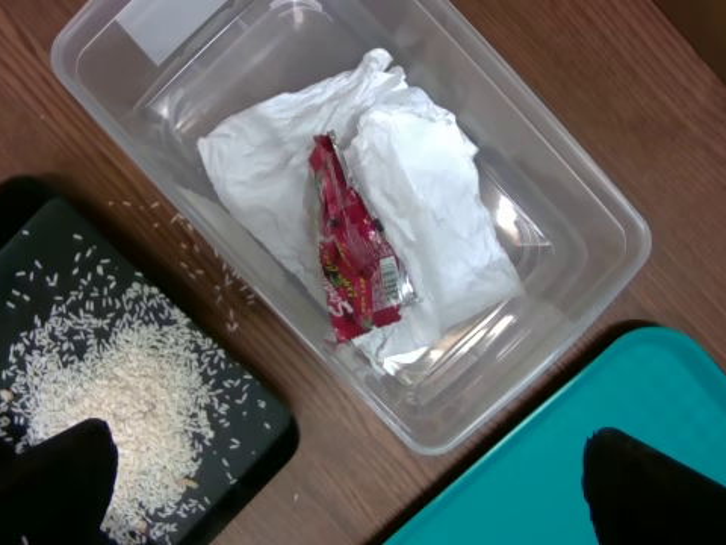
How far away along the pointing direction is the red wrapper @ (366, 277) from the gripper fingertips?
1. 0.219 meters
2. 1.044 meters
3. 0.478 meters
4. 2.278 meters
1.

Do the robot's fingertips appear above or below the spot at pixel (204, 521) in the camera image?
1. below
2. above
2.

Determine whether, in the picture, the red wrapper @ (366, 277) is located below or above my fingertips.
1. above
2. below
1.

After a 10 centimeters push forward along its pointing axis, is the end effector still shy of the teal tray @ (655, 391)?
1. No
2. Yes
2.

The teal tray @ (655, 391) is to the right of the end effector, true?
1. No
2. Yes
2.

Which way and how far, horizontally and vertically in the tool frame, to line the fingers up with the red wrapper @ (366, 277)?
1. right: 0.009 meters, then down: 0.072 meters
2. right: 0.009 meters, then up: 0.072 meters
1.

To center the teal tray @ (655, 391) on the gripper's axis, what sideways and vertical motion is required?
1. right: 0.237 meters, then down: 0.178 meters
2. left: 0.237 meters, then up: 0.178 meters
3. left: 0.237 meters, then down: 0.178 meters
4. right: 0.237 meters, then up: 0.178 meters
1.

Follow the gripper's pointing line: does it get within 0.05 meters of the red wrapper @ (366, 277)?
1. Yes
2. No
2.

